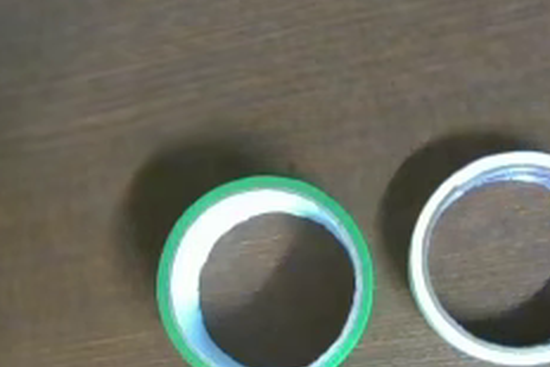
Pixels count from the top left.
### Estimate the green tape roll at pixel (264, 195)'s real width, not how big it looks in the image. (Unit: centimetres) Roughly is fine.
About 9 cm across.

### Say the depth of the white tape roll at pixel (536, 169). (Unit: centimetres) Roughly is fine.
The camera is 33 cm from the white tape roll at pixel (536, 169).

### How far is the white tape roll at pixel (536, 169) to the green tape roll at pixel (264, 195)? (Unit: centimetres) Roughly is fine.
About 12 cm apart.

